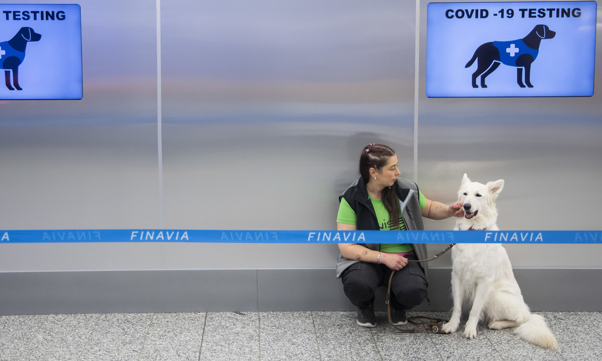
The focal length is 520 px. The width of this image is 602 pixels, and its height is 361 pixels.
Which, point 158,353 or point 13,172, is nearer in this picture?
point 158,353

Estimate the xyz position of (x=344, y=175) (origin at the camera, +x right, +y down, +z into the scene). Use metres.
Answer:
(0.30, -0.04, 3.63)

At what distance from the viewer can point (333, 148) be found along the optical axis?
360 centimetres

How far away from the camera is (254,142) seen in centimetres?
357

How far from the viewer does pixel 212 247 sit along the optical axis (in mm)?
3655

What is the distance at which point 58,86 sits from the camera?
11.4 feet

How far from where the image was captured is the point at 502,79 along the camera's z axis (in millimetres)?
3570

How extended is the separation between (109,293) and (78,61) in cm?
159

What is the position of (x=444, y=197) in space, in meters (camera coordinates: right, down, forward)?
(1.01, 0.12, 3.66)

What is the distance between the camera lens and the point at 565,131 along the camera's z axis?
142 inches

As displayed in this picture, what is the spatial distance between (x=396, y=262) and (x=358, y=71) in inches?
51.1

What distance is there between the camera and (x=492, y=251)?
10.4 ft

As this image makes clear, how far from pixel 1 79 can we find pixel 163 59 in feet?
3.55

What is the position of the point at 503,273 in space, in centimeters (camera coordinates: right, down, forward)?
(125, 57, 324)

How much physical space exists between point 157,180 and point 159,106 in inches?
19.9

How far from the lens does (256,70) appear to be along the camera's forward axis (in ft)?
11.5

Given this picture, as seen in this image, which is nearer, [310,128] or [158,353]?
[158,353]

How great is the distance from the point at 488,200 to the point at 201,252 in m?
1.94

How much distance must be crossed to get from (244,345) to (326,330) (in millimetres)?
551

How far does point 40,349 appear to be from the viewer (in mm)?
3063
